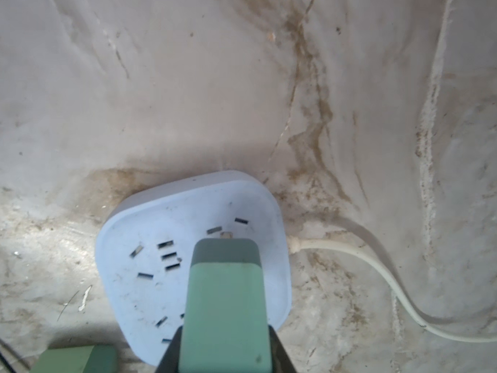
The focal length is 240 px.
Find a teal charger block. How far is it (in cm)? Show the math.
Position in the image: (224, 361)
Edges: (184, 325), (267, 326)
Size in the image = sqrt((267 - 184)**2 + (326 - 325)**2) = 83 px
Physical size ~ 2.4 cm
Distance from the camera = focal length * physical size / size in the image = 240 * 2.4 / 83 = 6.9 cm
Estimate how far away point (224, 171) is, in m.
0.14
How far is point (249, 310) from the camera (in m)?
0.07
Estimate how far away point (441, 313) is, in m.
0.21
